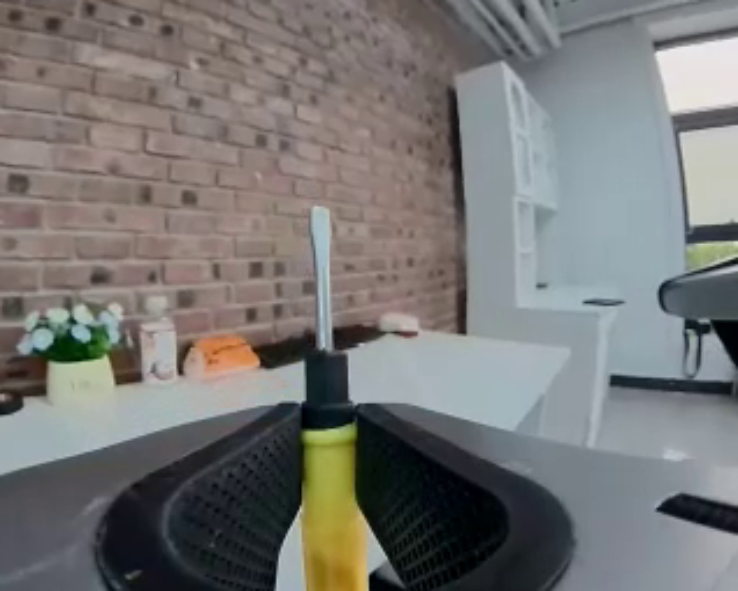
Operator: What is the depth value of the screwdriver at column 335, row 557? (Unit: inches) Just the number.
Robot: 4.2
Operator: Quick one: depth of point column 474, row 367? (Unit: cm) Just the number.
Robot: 83.5
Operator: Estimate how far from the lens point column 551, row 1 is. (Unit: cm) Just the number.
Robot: 201.6
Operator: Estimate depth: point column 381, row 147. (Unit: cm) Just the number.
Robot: 124.1
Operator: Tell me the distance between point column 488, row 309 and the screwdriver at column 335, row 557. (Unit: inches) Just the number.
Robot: 64.1
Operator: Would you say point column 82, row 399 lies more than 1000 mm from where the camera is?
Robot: nope
